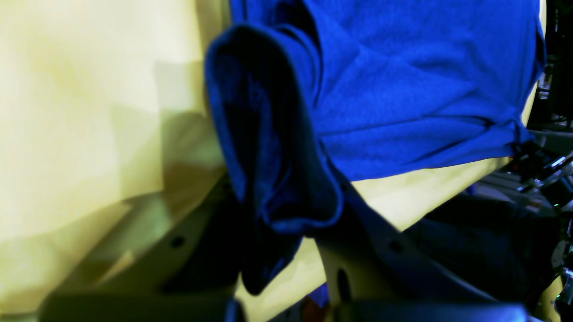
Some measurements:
Report the depth value at pixel (177, 102). Use m. Just the number.

0.096

Please report the distance between the lens and pixel (411, 274). Use m. Just the number.

0.053

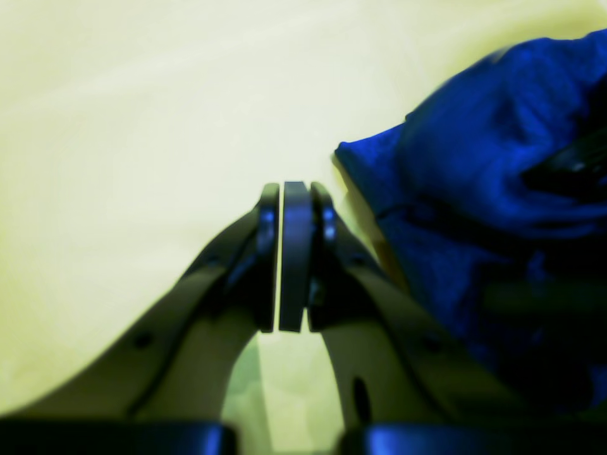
Report the depth value at pixel (14, 112). Use m. Just the number.

0.157

Please report the distance between the lens and pixel (298, 109). Use m. Just the number.

0.196

